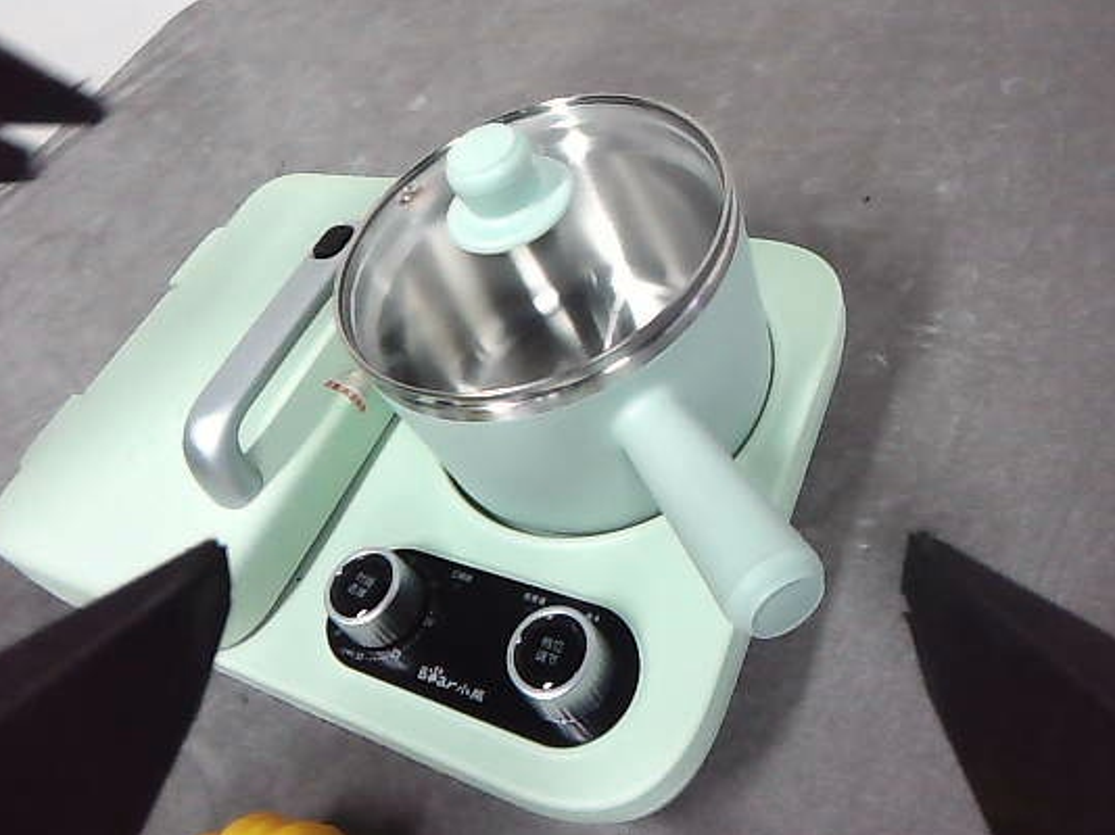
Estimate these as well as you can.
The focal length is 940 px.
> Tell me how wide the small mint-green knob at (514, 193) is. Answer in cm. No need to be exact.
4 cm
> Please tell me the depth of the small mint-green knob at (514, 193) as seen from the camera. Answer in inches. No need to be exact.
13 in
